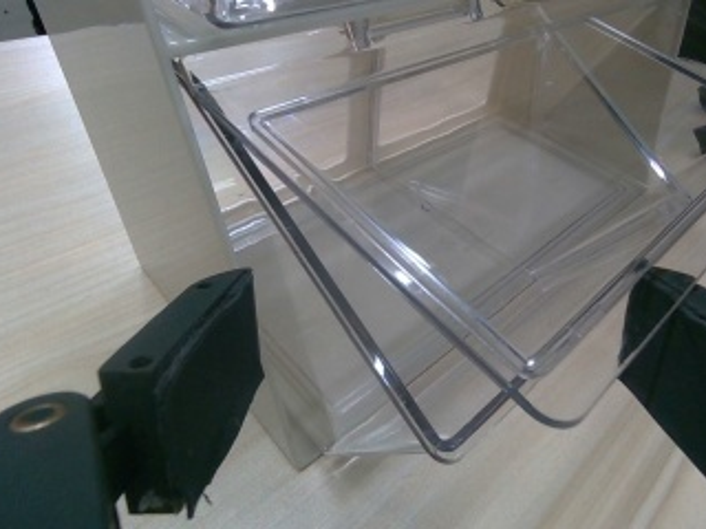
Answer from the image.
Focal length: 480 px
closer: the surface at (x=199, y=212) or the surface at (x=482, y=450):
surface at (x=199, y=212)
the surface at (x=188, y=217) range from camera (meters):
0.125
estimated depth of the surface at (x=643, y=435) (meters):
0.171
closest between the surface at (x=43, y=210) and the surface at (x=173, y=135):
surface at (x=173, y=135)
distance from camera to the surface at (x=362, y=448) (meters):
0.164
